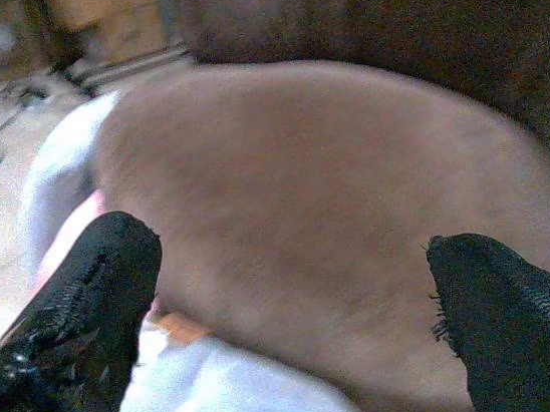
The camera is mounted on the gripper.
Input: Can you tell if the spot at x=270, y=352 is closer to the camera than the seat located at x=326, y=189? True or false?
Output: true
Input: what is distance of the spot at x=492, y=125 to the camera
Output: approximately 0.529 meters
Input: Report the point-to-point distance between the seat located at x=326, y=189 and the spot at x=330, y=249.
Output: approximately 0.072 meters
Input: Checking: how far is the spot at x=4, y=289 from my camera right now?
Output: approximately 0.866 meters
